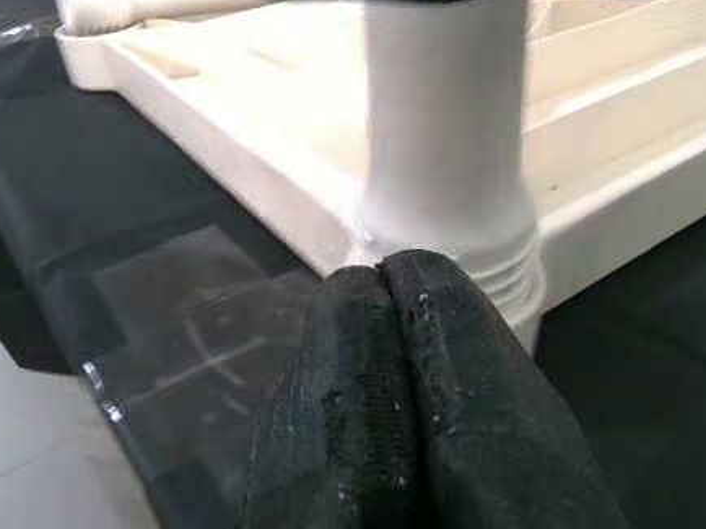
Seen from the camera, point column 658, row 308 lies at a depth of 194 mm.
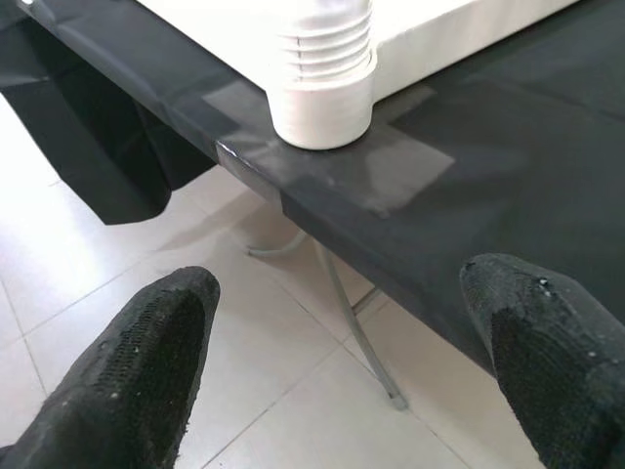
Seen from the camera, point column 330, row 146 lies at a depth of 225 mm.
